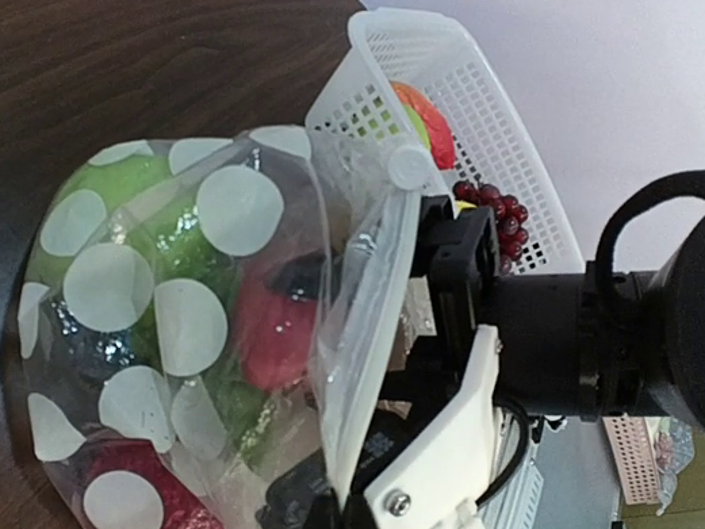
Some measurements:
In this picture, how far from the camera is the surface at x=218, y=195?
13.7 cm.
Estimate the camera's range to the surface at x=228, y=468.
13.4 cm.
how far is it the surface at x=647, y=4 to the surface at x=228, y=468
61.6 cm.
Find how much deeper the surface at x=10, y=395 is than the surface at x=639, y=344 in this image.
3.2 cm.
